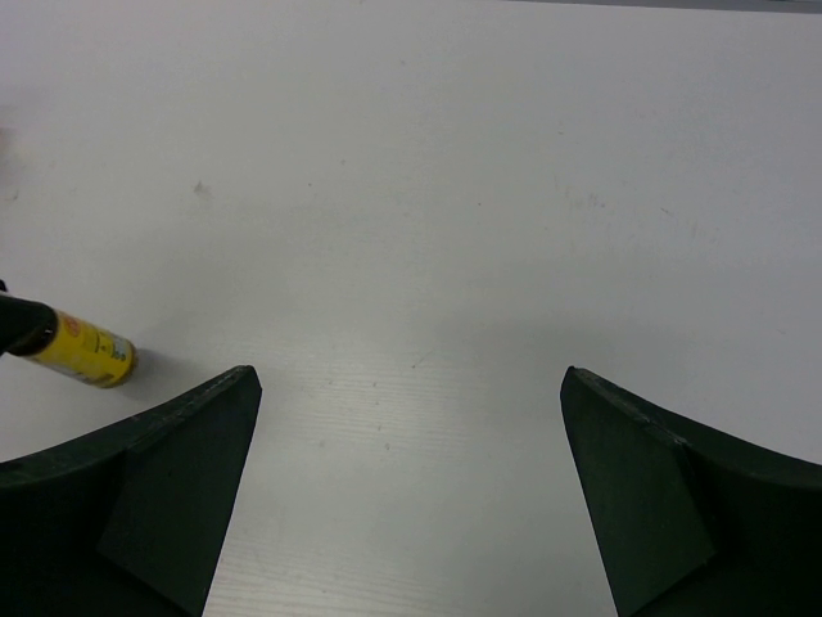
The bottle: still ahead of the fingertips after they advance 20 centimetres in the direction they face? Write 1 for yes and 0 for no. 0
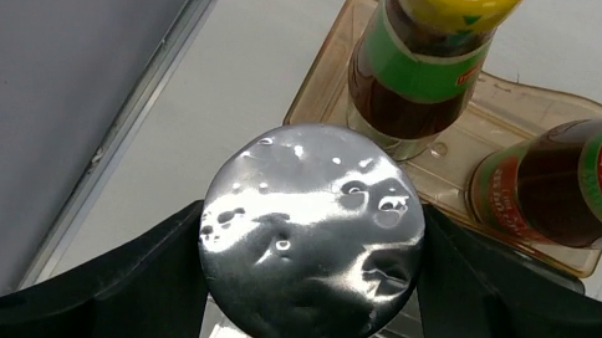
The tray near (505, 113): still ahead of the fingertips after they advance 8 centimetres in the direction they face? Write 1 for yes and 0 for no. 1
